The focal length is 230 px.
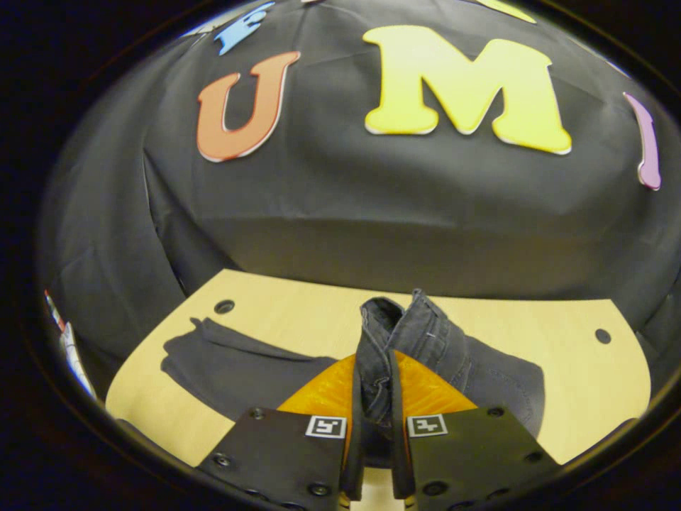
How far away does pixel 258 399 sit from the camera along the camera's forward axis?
250mm

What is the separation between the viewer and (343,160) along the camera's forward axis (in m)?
0.362

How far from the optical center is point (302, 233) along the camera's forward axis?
46.0 centimetres

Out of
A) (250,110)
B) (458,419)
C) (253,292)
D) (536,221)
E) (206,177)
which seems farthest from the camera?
(253,292)

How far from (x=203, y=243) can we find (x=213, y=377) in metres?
0.425

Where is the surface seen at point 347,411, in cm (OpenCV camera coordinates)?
(0.0, 7.2, 7.2)

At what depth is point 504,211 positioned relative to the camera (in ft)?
0.994

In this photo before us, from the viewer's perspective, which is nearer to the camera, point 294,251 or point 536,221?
point 536,221

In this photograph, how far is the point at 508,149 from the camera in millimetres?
252

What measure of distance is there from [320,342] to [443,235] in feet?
1.004

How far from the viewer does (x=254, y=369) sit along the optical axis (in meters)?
0.307

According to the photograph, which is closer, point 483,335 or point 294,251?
point 483,335

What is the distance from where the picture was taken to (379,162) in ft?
1.132

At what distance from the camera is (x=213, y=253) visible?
585 mm

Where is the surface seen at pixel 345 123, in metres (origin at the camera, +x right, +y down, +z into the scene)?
(0.000, -0.257, 0.329)

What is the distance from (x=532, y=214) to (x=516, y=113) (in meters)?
0.209

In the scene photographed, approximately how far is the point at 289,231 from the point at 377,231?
0.182 m
